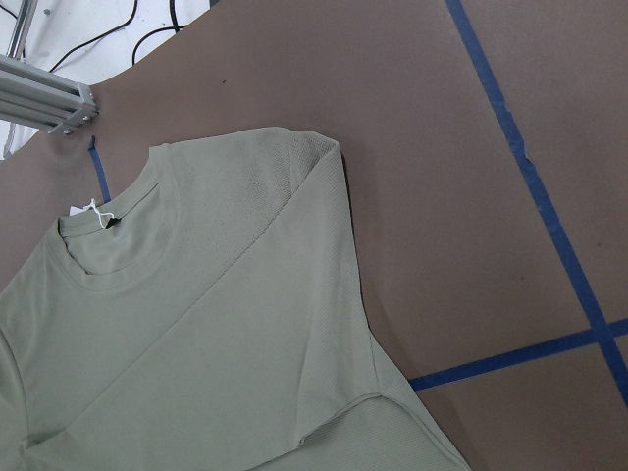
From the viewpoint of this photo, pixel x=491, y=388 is 337 mm away.
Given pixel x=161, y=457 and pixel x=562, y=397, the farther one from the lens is pixel x=161, y=457.
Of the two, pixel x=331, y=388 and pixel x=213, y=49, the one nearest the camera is pixel x=331, y=388.
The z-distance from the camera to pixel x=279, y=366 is 408 mm.
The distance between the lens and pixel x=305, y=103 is 410 mm.
